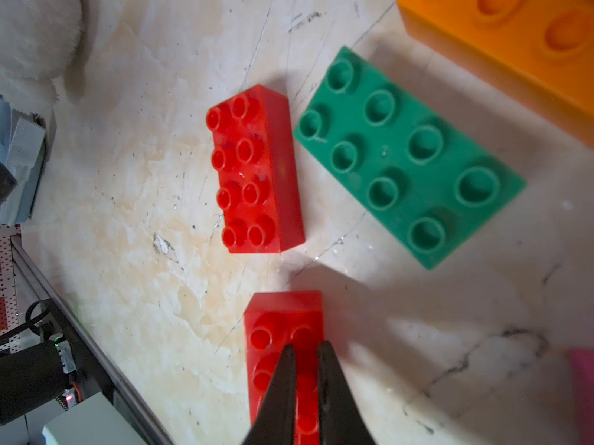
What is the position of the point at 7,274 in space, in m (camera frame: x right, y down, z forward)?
(-0.550, 0.092, 0.483)

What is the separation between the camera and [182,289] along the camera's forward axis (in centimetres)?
18.1

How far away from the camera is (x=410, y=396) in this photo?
0.331 ft

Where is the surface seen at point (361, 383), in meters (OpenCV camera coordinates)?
(0.029, 0.068, 0.112)

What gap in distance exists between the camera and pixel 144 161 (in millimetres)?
190

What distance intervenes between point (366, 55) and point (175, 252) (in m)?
0.164

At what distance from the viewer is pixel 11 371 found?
26.4cm

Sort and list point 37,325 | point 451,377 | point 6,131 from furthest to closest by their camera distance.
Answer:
1. point 37,325
2. point 6,131
3. point 451,377

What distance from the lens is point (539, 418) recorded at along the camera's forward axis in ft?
0.261

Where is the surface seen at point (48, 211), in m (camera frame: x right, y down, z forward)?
(-0.326, -0.013, 0.331)

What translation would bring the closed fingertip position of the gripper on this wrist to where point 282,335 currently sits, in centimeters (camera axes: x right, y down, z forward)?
(-0.8, -0.8, 0.3)

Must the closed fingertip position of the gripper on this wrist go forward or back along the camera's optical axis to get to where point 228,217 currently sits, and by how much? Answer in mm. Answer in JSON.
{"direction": "forward", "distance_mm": 21}

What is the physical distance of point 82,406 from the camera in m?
0.237

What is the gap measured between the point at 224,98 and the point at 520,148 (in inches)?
5.22

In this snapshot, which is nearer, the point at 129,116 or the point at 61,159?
the point at 129,116

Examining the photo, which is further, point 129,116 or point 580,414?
point 129,116

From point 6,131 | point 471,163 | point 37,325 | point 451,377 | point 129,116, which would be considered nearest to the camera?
point 471,163

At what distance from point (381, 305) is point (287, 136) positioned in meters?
0.079

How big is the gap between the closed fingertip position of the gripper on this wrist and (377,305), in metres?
0.037

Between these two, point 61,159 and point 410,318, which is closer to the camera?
point 410,318

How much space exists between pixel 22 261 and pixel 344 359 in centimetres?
60.1

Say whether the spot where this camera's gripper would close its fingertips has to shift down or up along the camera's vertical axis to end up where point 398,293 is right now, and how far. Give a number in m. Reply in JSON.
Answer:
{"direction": "up", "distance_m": 0.023}

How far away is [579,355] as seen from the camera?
7.1cm

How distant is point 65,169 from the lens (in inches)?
11.07

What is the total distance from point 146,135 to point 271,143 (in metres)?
0.132

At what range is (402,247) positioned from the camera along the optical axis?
9.6 cm

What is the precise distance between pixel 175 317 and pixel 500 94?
0.219 metres
